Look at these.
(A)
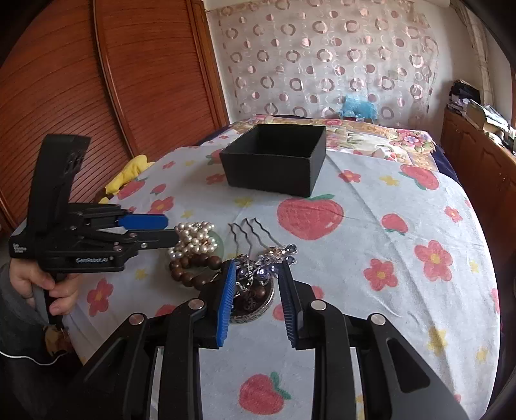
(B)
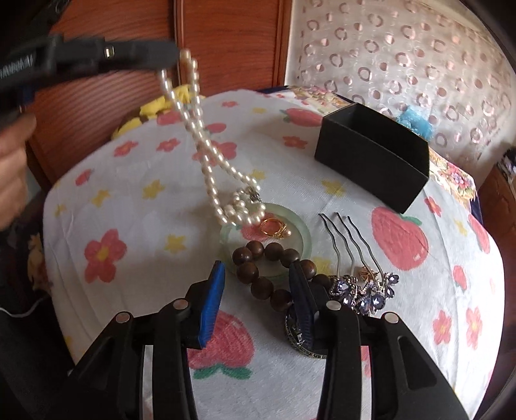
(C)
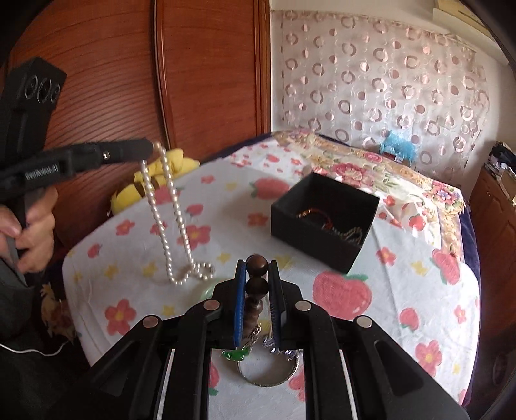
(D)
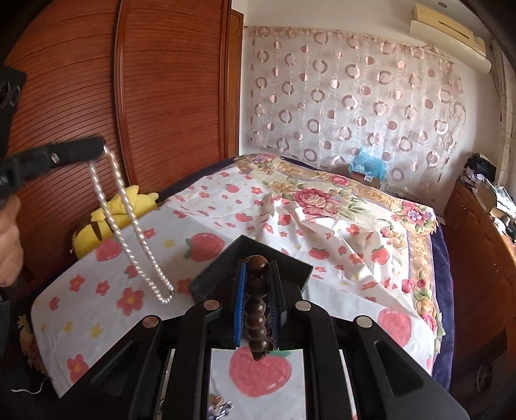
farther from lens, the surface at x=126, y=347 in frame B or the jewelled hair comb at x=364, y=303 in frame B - The jewelled hair comb at x=364, y=303 in frame B
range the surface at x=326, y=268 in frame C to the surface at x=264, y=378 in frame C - 15.7 cm
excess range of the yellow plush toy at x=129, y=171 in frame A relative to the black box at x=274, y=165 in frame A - 34.2 cm
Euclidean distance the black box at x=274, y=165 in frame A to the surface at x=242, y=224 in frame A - 8.0 cm
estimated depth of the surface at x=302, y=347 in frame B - 10.2 cm
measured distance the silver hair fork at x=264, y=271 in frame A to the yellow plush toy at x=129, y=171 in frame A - 64.8 cm
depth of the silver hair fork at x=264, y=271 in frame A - 15.7 cm
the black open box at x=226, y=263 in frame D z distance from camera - 29.9 cm
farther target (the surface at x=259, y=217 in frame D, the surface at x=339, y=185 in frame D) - The surface at x=339, y=185 in frame D
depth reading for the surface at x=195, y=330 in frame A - 6.3 cm
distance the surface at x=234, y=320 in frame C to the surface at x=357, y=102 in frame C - 208.1 cm
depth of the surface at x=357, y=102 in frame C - 150.0 cm
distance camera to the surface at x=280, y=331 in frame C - 6.7 cm
